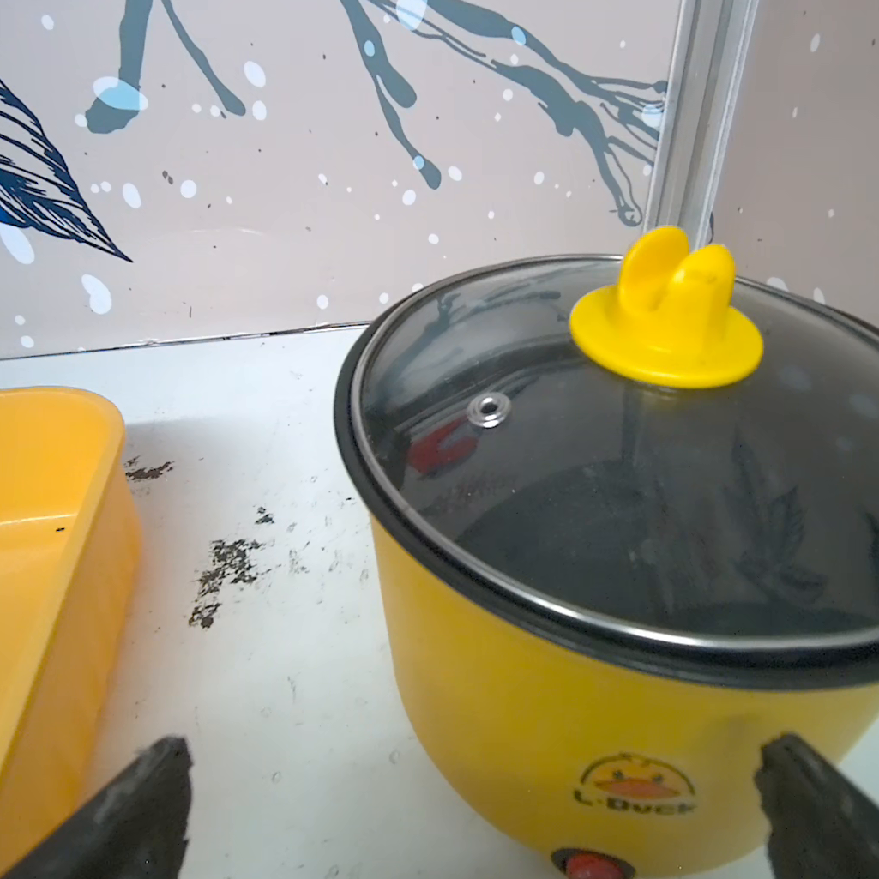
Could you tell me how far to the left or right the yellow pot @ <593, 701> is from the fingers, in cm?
right by 2.2 cm
